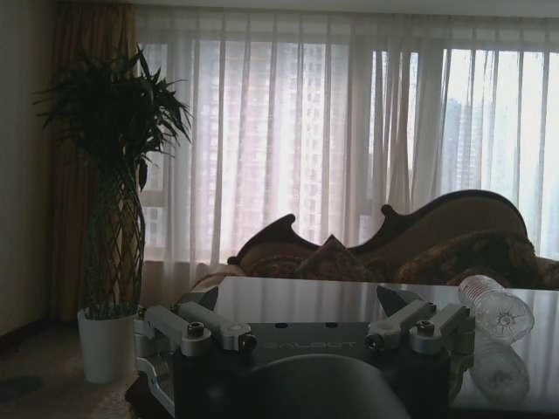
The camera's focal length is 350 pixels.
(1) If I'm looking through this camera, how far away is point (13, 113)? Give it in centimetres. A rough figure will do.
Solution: 207 centimetres.
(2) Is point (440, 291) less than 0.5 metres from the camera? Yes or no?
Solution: No.
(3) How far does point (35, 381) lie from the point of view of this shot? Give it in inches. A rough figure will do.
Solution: 68 inches.
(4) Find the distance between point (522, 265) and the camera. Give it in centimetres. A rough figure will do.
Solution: 161 centimetres.
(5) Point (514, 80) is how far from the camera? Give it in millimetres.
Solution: 2491 millimetres.
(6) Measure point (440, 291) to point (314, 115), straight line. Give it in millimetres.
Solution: 2035 millimetres.
